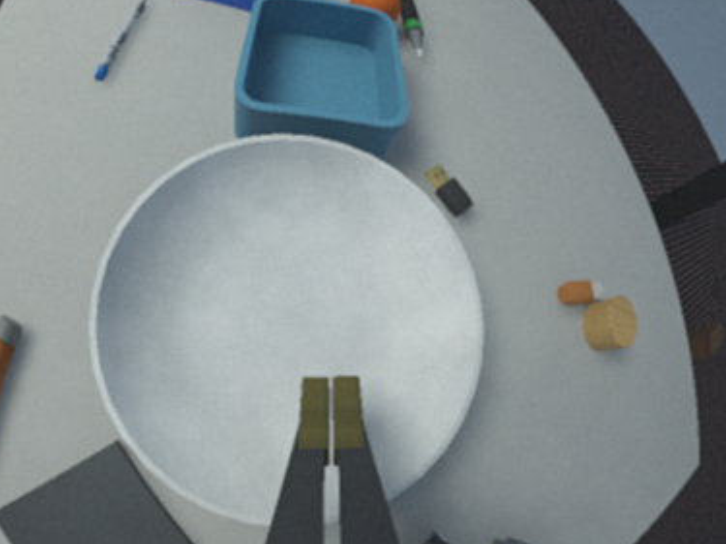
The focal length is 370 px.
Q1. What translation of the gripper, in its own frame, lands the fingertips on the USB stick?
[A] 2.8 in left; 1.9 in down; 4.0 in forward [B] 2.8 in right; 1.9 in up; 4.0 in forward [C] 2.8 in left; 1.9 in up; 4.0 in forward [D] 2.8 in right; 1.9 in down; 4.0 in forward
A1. B

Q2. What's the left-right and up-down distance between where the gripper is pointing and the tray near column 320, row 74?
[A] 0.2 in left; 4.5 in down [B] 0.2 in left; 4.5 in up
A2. B

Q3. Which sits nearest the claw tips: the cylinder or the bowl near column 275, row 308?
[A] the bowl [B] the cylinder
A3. A

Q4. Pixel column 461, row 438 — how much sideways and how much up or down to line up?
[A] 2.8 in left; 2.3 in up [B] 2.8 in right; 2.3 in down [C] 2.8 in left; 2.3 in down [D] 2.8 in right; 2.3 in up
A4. B

